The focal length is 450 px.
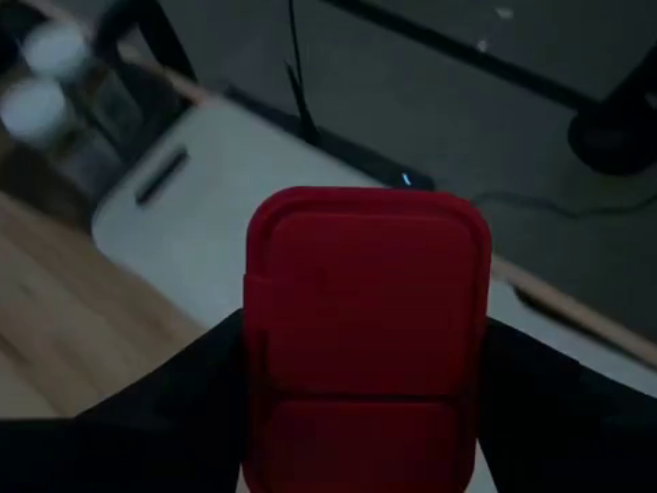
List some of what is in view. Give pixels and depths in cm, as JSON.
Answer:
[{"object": "square red cap", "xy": [367, 304], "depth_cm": 8.4}]

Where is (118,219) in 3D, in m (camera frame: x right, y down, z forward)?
(-0.145, -0.018, 0.304)

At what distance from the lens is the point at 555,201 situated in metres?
1.251

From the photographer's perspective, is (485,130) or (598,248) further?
(485,130)

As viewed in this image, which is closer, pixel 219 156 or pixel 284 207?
pixel 284 207

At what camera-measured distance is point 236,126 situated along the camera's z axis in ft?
1.086

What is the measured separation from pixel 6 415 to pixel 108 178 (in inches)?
7.89

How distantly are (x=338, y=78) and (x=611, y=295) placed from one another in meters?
1.023

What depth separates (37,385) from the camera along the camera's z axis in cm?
34.3

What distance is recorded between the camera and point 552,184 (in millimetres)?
1273

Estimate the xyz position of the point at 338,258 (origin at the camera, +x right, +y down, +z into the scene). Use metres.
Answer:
(0.002, 0.002, 0.083)

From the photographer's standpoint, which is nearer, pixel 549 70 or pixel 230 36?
pixel 549 70

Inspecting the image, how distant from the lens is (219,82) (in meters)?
1.522

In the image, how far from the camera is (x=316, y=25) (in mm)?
1581

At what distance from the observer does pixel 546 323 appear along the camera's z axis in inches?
10.79

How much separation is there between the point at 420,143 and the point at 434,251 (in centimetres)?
133.7

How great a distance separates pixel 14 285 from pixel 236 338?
38.7 cm

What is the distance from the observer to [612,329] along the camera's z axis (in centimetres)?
29.6
